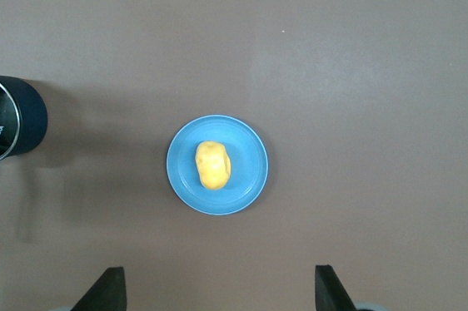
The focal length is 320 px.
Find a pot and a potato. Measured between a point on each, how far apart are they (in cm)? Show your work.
Pot: at (11, 116), depth ≈ 59.1 cm
Potato: at (212, 165), depth ≈ 59.5 cm
Gap in the image plane ≈ 38.4 cm
Depth gap = 59.5 - 59.1 = 0.4 cm
Straight-line distance = √(gap in the image plane² + depth gap²) = √(38.4² + 0.4²) = 38.4 cm
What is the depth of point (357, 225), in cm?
64.8
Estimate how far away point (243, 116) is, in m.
0.632
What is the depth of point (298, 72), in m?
0.613
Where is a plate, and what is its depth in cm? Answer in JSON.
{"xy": [182, 182], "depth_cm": 64.9}
